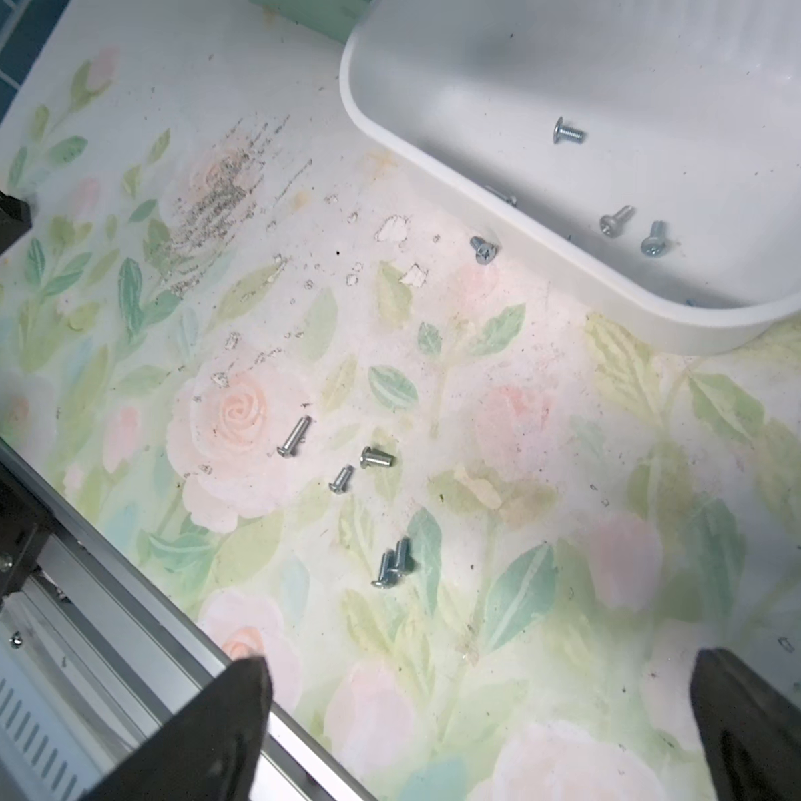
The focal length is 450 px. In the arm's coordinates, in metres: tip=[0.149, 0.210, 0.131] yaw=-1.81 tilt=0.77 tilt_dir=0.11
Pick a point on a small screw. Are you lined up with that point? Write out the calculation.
Small screw: pixel (566, 131)
Where the gripper would land if lowered straight down: (552, 598)
Offset right in the image ≈ 0.019 m
Offset up in the image ≈ 0.233 m
Image right, in the arm's axes = (cos(yaw), sin(yaw)) = (cos(-1.81), sin(-1.81)) = (-0.237, -0.972)
Image up, in the arm's axes = (-sin(yaw), cos(yaw)) = (0.972, -0.237)
Move = offset right · image right + offset up · image up = 0.019 · (-0.237, -0.972) + 0.233 · (0.972, -0.237) = (0.222, -0.074) m
New position = tip + move = (0.149, 0.210) + (0.222, -0.074) = (0.371, 0.136) m
Length of the move = √(0.222² + (-0.074)²) = 0.234 m
Lined up (within 0.02 m)? 0.234 ≥ 0.02, so no
